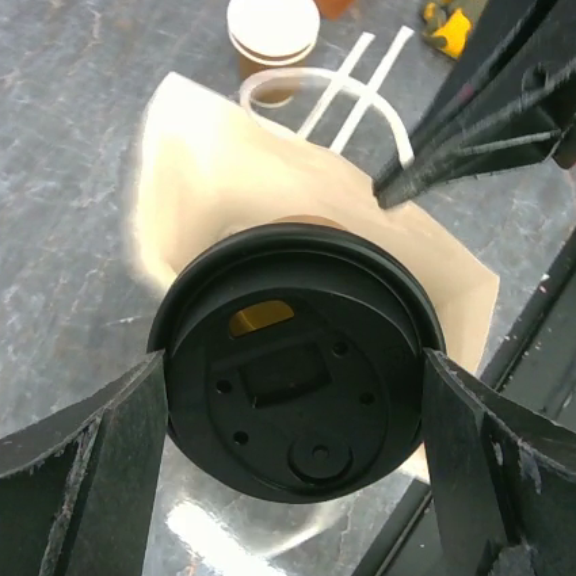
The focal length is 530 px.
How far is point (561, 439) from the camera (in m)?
0.087
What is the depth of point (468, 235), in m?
0.593
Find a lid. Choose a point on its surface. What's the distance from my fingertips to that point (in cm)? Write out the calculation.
Where the fingertips would meet: pixel (295, 363), depth ≈ 14.9 cm
Lid: pixel (274, 18), depth ≈ 51.5 cm
Forward = object depth - fingertip depth = 51.5 - 14.9 = 36.6 cm
Right of the fingertips ≈ -2.5 cm
Down from the fingertips ≈ -29.1 cm
Straight-line distance = sqrt(forward^2 + right^2 + down^2) = sqrt(36.6^2 + (-2.5)^2 + (-29.1)^2) = 46.8 cm
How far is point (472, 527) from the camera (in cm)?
10.3
